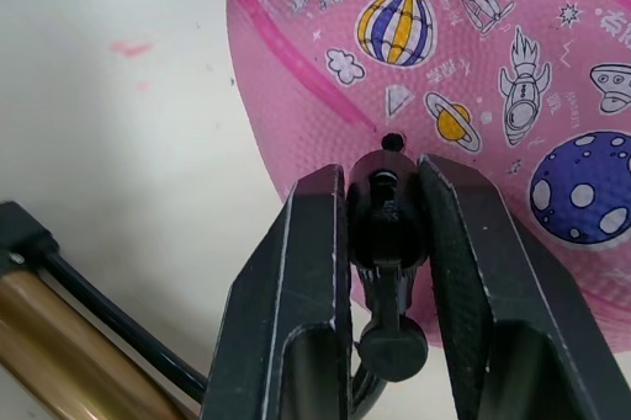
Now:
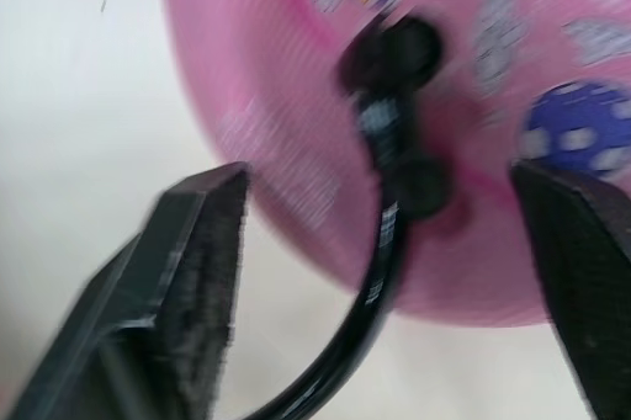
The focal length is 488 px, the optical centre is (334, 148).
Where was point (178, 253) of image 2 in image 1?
on the gripper
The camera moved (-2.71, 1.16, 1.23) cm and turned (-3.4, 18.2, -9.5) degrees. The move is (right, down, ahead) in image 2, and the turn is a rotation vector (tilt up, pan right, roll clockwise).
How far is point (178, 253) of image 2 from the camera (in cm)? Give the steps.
Match in image 1: it moves with the camera, so can't triangulate
Depth by eye ≈ 6.6 cm
